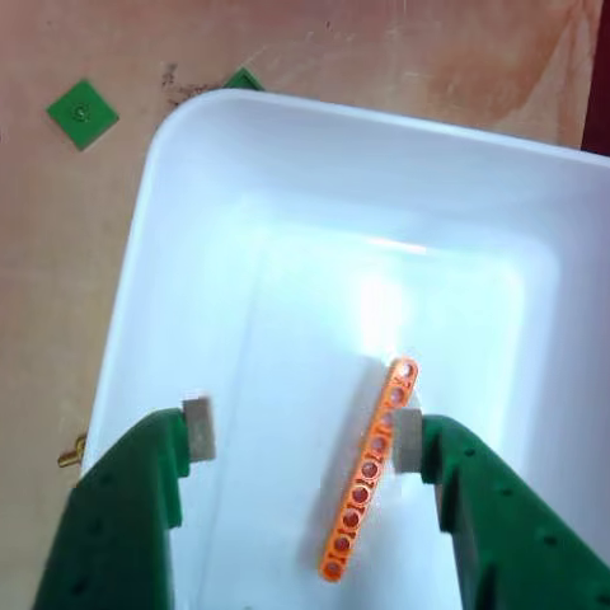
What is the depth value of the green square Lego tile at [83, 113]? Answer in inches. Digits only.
10.2
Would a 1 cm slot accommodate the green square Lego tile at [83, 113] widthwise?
Nope
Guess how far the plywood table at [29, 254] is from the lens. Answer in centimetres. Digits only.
25.6
